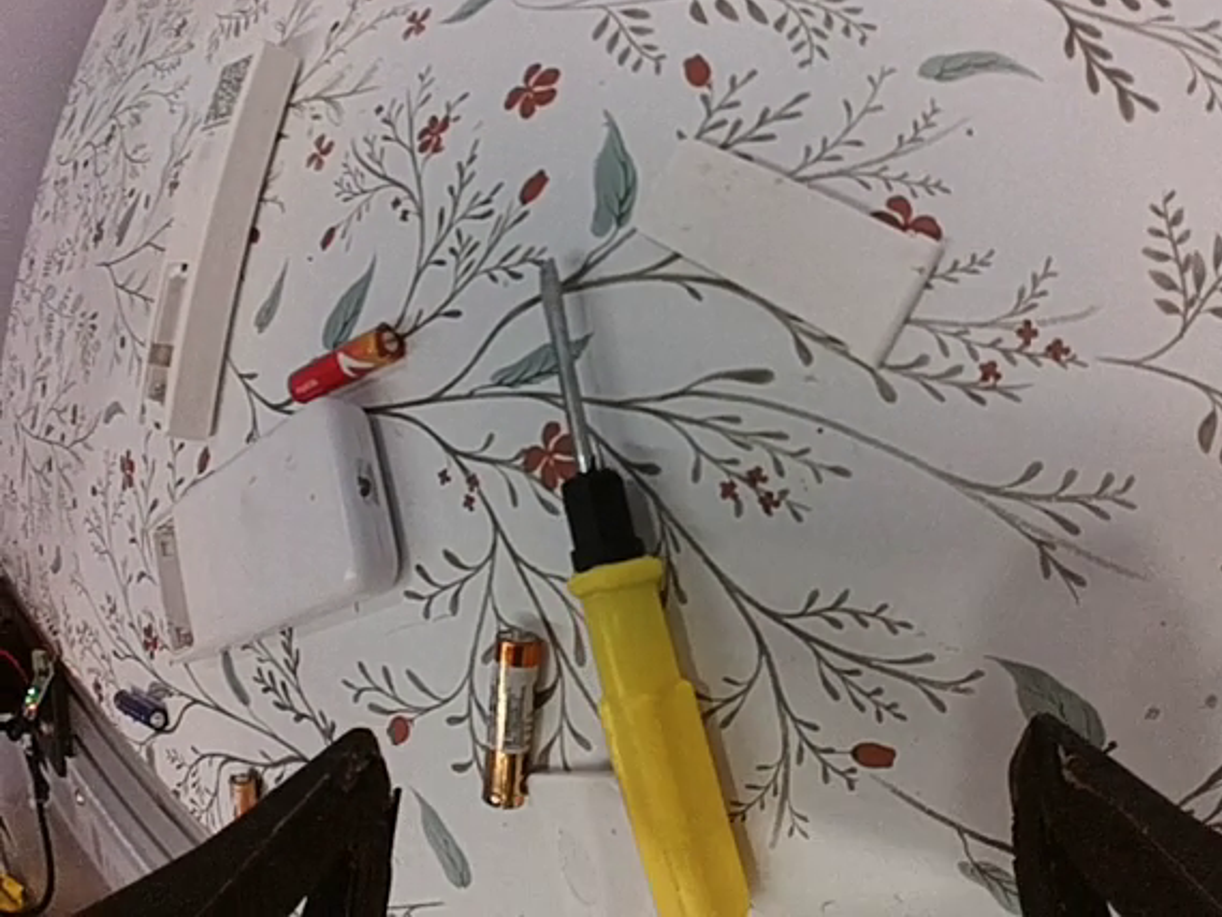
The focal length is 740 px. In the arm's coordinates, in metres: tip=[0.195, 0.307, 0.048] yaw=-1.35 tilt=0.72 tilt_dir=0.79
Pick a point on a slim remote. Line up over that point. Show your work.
Slim remote: pixel (217, 241)
Where the gripper would land: (795, 699)
Error right in the image ≈ -0.195 m
Error up in the image ≈ 0.128 m
Image right, in the arm's axes = (cos(yaw), sin(yaw)) = (cos(-1.35), sin(-1.35)) = (0.219, -0.976)
Image up, in the arm's axes = (-sin(yaw), cos(yaw)) = (0.976, 0.219)
Move = error right × image right + error up × image up = -0.195 × (0.219, -0.976) + 0.128 × (0.976, 0.219) = (0.082, 0.218) m
Goal = tip + move = (0.195, 0.307) + (0.082, 0.218) = (0.277, 0.525) m
Length of the move = √(0.082² + 0.218²) = 0.233 m
Lined up before moving (within 0.02 m)? 0.233 ≥ 0.02, so no
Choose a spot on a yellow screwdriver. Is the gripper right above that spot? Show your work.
Yellow screwdriver: pixel (645, 746)
Where the gripper would land: (795, 699)
Error right in the image ≈ -0.022 m
Error up in the image ≈ -0.006 m
Image right, in the arm's axes = (cos(yaw), sin(yaw)) = (cos(-1.35), sin(-1.35)) = (0.219, -0.976)
Image up, in the arm's axes = (-sin(yaw), cos(yaw)) = (0.976, 0.219)
Move = error right × image right + error up × image up = -0.022 × (0.219, -0.976) + (-0.006) × (0.976, 0.219) = (-0.011, 0.020) m
Goal = tip + move = (0.195, 0.307) + (-0.011, 0.020) = (0.184, 0.327) m
Length of the move = √((-0.011)² + 0.020²) = 0.023 m
Lined up (within 0.02 m)? 0.023 ≥ 0.02, so no
